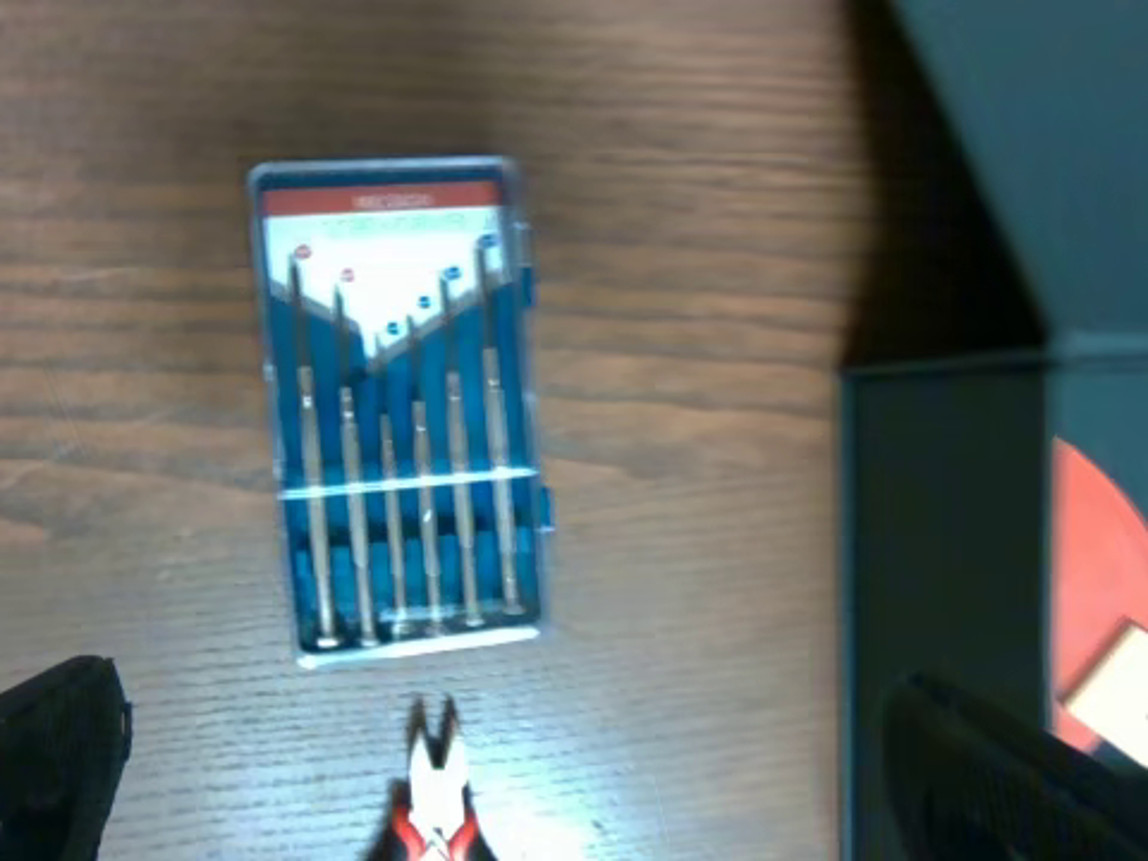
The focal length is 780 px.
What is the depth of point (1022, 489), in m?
0.171
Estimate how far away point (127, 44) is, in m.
0.207
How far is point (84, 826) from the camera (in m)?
0.088
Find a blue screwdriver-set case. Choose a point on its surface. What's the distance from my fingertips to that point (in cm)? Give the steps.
Where the fingertips would meet: pixel (501, 707), depth ≈ 9.5 cm
Blue screwdriver-set case: pixel (393, 264), depth ≈ 21.5 cm
Ahead = object depth - fingertip depth = 21.5 - 9.5 = 12.0 cm
Right of the fingertips ≈ -3.1 cm
Down from the fingertips ≈ -8.0 cm
Distance = √(ahead² + right² + down²) = √(12.0² + (-3.1)² + (-8.0)²) = 14.8 cm
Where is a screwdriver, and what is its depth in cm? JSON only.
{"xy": [297, 297], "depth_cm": 20.9}
